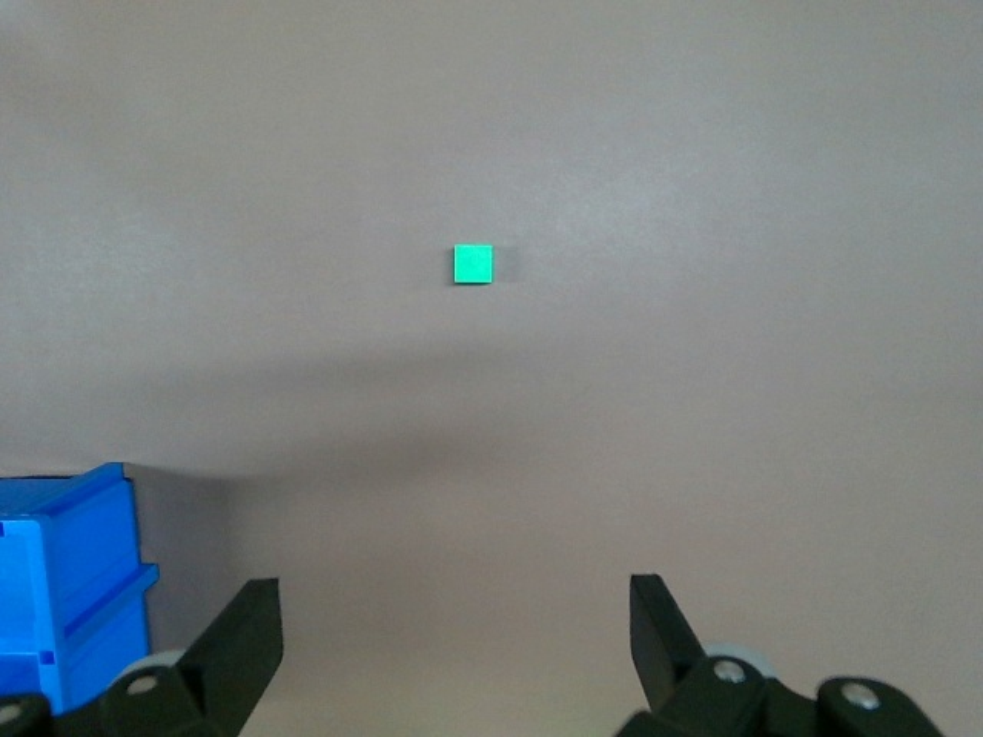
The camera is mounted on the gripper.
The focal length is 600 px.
What's the spatial distance between the green cube near 472,263 and the blue bin near 63,584? Reply in plain English.

A straight line from the green cube near 472,263 to the blue bin near 63,584 would be 47 cm long.

Estimate the distance between the camera and the blue bin near 63,584. Reply in plain English.

The distance from the camera to the blue bin near 63,584 is 53 cm.

Check whether the width of the green cube near 472,263 is under 2 cm.

No.

